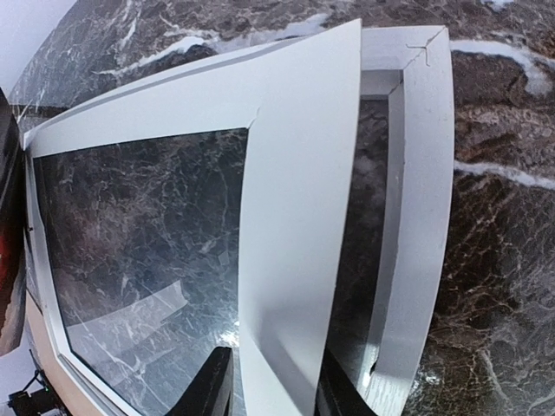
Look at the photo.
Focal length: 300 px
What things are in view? A white frame, a tilted white mat, black gripper fingers, and a dark marbled surface with white veins.
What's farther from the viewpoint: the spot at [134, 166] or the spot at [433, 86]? The spot at [134, 166].
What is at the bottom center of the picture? Black gripper fingers
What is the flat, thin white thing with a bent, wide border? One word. Mat
